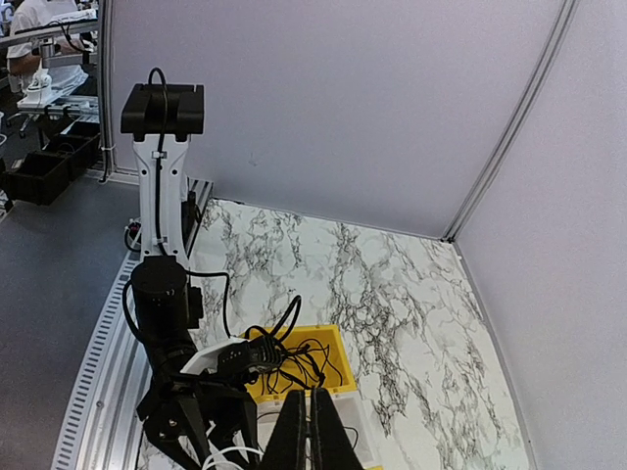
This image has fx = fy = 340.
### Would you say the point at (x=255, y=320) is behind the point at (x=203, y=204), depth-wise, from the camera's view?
No.

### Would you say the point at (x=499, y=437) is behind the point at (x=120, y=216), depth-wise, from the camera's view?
No.

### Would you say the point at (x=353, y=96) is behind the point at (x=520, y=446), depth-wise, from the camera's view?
Yes.

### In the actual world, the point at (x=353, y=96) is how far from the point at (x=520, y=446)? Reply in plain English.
Going straight from the point at (x=353, y=96) to the point at (x=520, y=446) covers 84.9 centimetres.

